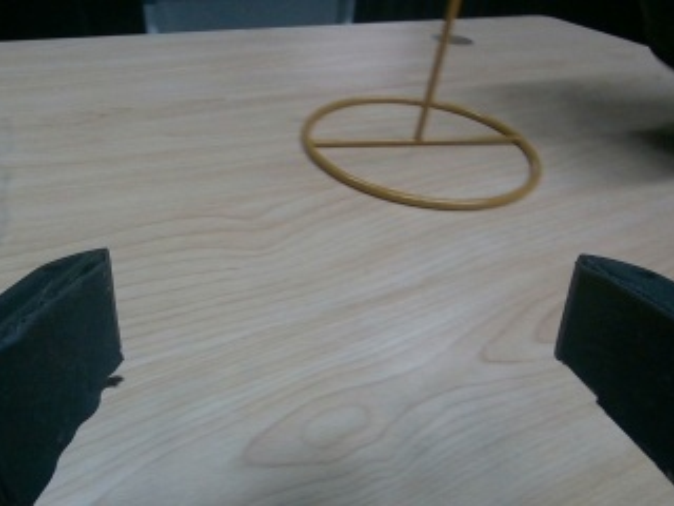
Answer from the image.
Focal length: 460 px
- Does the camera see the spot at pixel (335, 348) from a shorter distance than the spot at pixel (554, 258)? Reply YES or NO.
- YES
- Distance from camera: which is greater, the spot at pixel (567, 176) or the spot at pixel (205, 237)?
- the spot at pixel (567, 176)
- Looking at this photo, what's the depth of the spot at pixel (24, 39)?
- 154.1 cm
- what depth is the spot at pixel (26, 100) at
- 32.4 cm
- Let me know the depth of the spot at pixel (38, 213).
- 22.1 cm
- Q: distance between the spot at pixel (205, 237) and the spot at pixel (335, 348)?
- 9.0 cm
